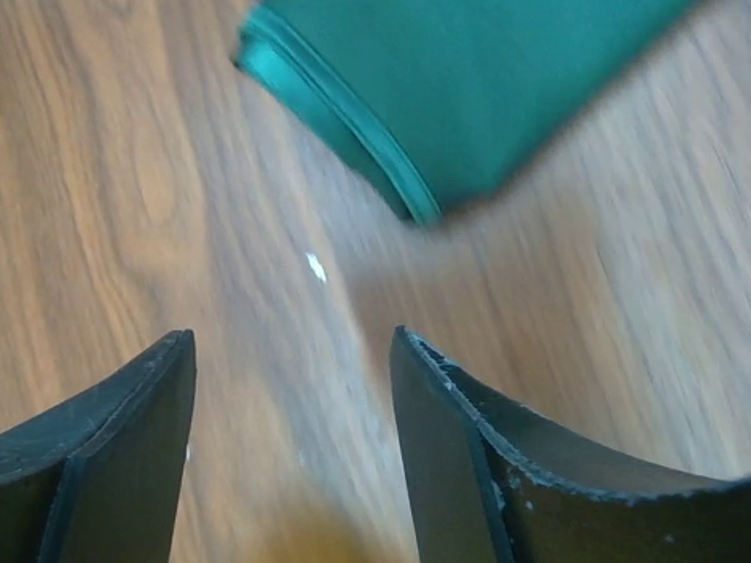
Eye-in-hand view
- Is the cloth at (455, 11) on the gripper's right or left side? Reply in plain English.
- I'm going with right.
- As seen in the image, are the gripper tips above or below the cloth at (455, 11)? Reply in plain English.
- The gripper tips appear below the cloth at (455, 11) in the image.
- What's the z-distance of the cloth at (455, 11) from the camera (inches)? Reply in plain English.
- Roughly 6.6 inches.
